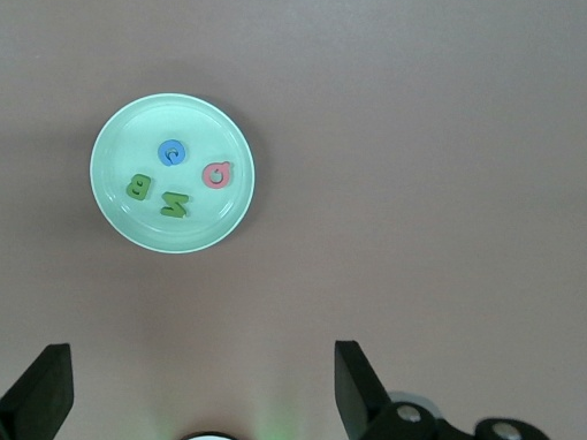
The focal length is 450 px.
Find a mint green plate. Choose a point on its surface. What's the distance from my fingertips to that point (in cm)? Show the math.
Where the fingertips would meet: pixel (203, 349), depth ≈ 16.4 cm
Mint green plate: pixel (159, 196), depth ≈ 56.6 cm
Ahead = object depth - fingertip depth = 56.6 - 16.4 = 40.2 cm
Right of the fingertips ≈ -8.2 cm
Down from the fingertips ≈ -4.8 cm
Total distance = sqrt(ahead^2 + right^2 + down^2) = sqrt(40.2^2 + (-8.2)^2 + (-4.8)^2) = 41.3 cm
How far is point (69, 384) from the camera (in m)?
0.147
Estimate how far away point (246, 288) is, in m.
0.601
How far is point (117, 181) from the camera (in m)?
0.560
